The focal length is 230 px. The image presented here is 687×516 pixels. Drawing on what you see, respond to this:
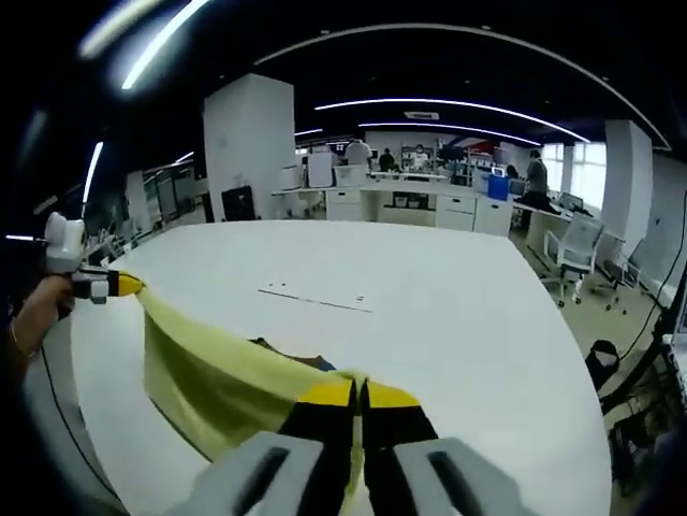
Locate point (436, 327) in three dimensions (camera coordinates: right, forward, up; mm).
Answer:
(150, 387, -96)

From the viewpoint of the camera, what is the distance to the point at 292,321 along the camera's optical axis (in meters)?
0.422

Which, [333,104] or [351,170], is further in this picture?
[333,104]

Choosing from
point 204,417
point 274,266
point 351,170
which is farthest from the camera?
point 351,170

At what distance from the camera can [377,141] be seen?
5.609 meters

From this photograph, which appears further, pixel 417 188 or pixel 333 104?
pixel 333 104

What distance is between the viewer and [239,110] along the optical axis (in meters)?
2.092

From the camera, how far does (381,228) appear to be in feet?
3.068

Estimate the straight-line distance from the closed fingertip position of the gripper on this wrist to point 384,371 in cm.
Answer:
20.6

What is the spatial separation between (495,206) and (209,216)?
3.834 metres

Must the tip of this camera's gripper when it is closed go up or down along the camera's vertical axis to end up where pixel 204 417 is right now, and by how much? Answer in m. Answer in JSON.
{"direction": "down", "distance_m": 0.107}

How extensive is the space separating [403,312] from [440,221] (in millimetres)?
1919

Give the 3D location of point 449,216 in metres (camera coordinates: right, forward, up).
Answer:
(0.933, 2.037, 0.572)

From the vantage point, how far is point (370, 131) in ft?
18.149

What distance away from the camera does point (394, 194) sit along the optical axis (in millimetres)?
4658

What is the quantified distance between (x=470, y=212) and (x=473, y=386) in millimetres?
2091

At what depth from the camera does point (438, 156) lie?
505.1cm

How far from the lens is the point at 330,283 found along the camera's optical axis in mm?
548

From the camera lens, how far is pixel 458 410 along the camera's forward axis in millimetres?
236

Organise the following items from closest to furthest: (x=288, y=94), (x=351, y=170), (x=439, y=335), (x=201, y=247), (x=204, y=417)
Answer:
(x=204, y=417)
(x=439, y=335)
(x=201, y=247)
(x=351, y=170)
(x=288, y=94)

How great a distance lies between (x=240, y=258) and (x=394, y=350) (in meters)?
0.618

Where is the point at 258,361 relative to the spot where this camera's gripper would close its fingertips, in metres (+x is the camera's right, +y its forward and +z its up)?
(-0.079, 0.014, -0.006)

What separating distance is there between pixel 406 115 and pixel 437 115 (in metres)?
0.858

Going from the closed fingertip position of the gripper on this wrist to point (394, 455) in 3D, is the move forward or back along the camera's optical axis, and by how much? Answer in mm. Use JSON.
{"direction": "back", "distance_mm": 76}

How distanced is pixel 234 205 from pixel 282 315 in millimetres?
2596

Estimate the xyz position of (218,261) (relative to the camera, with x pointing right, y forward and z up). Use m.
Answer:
(-0.488, 0.709, 0.047)
